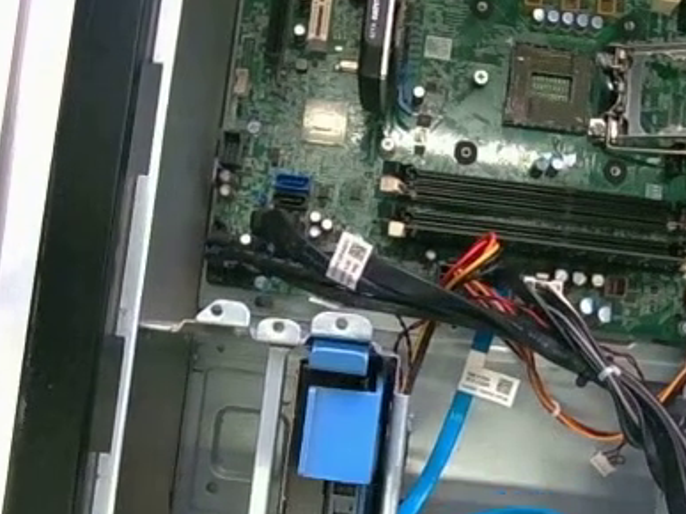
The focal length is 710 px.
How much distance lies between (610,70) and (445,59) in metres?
0.082

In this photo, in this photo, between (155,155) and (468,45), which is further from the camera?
(468,45)

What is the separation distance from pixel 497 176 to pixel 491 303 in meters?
0.083

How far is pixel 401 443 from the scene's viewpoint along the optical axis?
208 mm

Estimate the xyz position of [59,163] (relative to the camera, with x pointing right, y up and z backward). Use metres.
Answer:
(-0.075, 0.024, -0.193)

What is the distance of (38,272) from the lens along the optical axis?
0.191 meters

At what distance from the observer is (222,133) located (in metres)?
0.348

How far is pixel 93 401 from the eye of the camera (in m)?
0.189

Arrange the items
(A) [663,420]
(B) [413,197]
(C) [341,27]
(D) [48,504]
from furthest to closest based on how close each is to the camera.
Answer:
(C) [341,27]
(B) [413,197]
(A) [663,420]
(D) [48,504]

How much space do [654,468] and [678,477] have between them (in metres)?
0.017

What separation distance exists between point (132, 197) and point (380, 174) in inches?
6.75

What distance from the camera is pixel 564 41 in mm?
353

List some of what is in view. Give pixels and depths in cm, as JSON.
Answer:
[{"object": "blue-framed disk", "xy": [344, 435], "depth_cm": 19.9}]

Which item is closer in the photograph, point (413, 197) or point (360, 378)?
point (360, 378)

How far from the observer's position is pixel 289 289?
0.347 m

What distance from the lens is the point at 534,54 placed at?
35.2 cm

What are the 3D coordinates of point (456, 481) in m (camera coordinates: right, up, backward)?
(0.057, -0.114, -0.347)

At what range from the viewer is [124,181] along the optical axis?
0.195 metres
